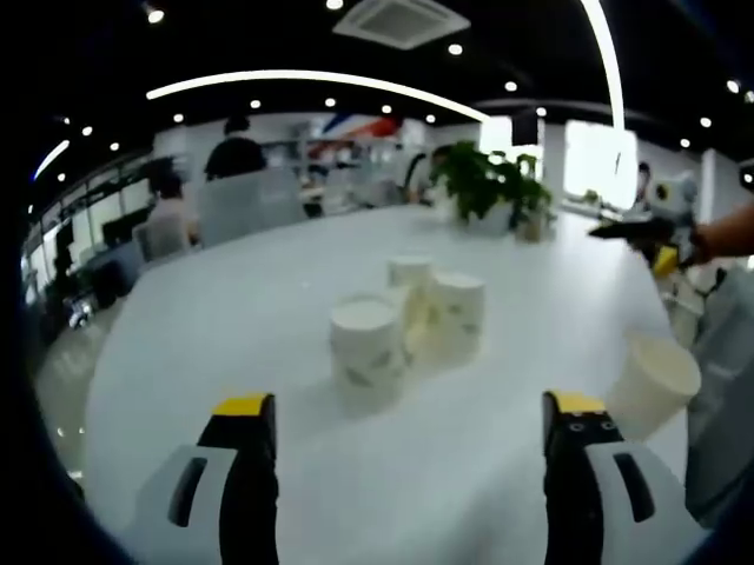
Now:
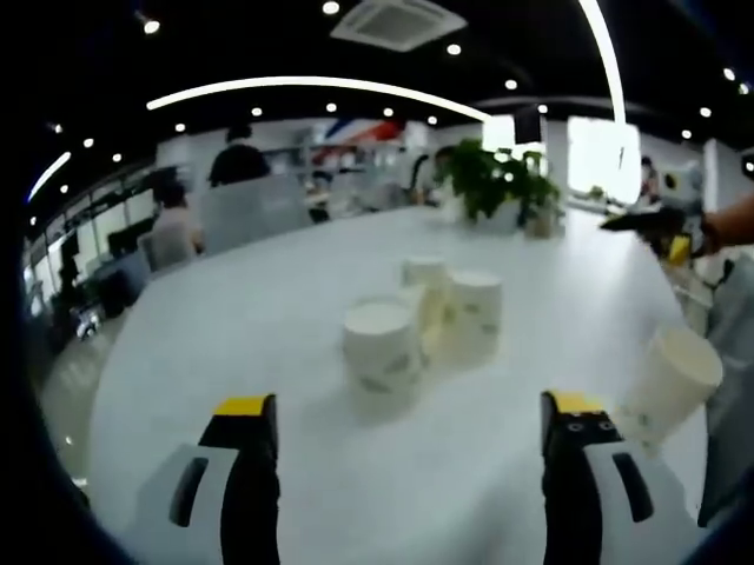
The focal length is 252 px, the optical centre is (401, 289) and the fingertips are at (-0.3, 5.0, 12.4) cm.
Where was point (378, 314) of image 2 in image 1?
[364, 312]
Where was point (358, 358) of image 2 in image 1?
[345, 352]
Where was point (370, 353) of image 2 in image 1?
[357, 348]
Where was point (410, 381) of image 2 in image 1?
[393, 375]
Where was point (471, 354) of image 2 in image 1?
[454, 353]
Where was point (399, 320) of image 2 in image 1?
[384, 318]
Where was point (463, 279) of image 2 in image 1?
[448, 281]
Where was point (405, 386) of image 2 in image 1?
[389, 380]
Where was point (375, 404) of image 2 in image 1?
[362, 398]
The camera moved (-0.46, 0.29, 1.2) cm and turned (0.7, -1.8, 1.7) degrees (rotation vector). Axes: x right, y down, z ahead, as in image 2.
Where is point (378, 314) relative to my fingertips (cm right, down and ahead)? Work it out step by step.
Same point in image 1: (364, 312)
Lens distortion: small
Corrected for the turn = (364, 312) rotated by (-0.7, 1.8, -1.7) degrees = (373, 316)
Parallax in x = 373 − 378 = -5 px, too small to triangulate
Depth ≈ 17.8 cm
Right of the camera = (x − centre x) × depth ÷ focal length = (378 − 401) × 17.8 ÷ 252 = -1.6 cm
Down from the camera = (y − centre y) × depth ÷ focal length = (314 − 289) × 17.8 ÷ 252 = 1.8 cm
From the fingertips = (right, down, depth) − fingertips = (-1.6, 1.8, 17.8) − (-0.3, 5.0, 12.4) = (-1.3, -3.2, 5.4) cm
Between the fingers? no
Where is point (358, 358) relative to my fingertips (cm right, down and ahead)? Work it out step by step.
Same point in image 1: (345, 352)
Lens distortion: small
Corrected for the turn = (345, 352) rotated by (-0.7, 1.8, -1.7) degrees = (355, 356)
Parallax in x = 355 − 358 = -3 px, too small to triangulate
Depth ≈ 16.4 cm
Right of the camera ≈ -2.9 cm
Down from the camera ≈ 4.7 cm
From the fingertips = (right, down, depth) − fingertips = (-2.9, 4.7, 16.4) − (-0.3, 5.0, 12.4) = (-2.6, -0.3, 4.0) cm
Between the fingers? no
